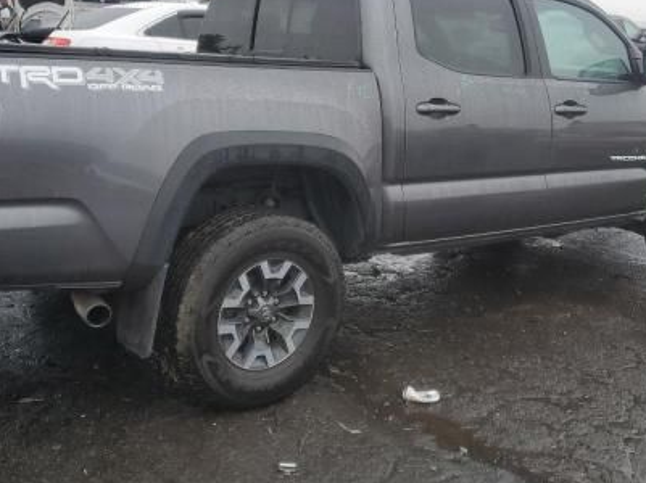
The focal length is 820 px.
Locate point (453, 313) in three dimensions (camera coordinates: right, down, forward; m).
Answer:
(0.76, 0.41, 4.79)

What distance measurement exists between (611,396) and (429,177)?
1.29 m

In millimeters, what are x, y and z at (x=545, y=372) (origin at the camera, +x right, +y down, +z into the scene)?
(1069, 628, 4004)

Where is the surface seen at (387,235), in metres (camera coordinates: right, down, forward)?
(0.30, -0.03, 3.85)

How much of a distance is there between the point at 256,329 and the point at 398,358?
0.95m

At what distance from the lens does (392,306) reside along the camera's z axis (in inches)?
191

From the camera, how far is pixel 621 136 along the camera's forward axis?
4824 millimetres

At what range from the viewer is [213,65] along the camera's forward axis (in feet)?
10.4

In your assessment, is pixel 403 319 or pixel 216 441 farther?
pixel 403 319

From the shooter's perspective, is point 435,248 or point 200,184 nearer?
point 200,184

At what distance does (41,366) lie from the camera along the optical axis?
383 cm

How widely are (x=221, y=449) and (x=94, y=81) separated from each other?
1.47 m

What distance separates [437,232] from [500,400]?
85 cm

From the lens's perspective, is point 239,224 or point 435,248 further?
point 435,248

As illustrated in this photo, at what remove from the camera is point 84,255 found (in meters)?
2.94

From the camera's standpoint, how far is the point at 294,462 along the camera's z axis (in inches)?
123

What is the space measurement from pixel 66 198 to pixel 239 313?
886 mm

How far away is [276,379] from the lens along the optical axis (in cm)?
347

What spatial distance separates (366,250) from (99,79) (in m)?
1.54

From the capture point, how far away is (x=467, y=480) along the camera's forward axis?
304 centimetres

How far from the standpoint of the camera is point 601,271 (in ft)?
18.9
